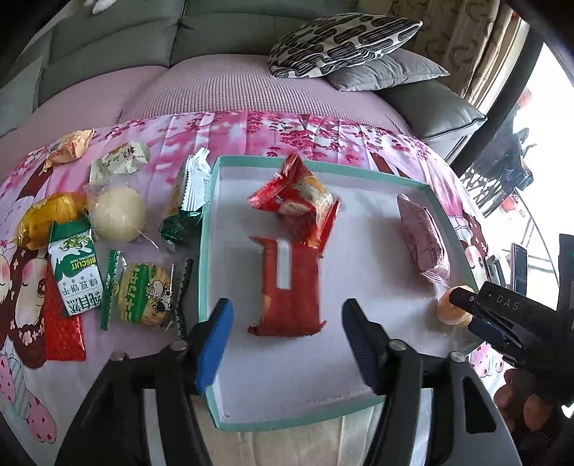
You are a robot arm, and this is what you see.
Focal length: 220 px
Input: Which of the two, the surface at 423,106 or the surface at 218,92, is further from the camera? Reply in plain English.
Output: The surface at 423,106, it's more distant.
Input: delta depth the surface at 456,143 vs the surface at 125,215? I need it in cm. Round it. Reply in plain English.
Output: The surface at 456,143 sits 36cm further back.
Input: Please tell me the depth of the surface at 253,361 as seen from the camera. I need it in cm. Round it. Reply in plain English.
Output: 14cm, roughly.
